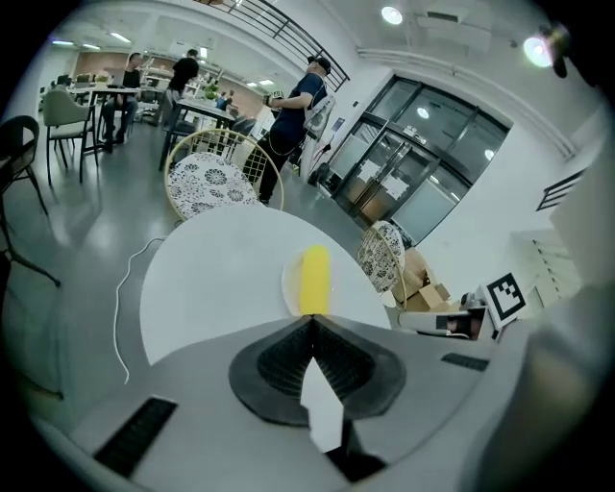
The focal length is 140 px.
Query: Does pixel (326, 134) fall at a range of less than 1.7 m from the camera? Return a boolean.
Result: False
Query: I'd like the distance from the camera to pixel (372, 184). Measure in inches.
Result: 138.8
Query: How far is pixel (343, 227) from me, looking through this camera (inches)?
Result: 126.2
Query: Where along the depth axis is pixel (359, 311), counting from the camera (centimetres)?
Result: 31.2
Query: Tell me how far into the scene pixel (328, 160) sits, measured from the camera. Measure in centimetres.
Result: 416.3
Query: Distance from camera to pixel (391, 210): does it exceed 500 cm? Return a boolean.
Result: False
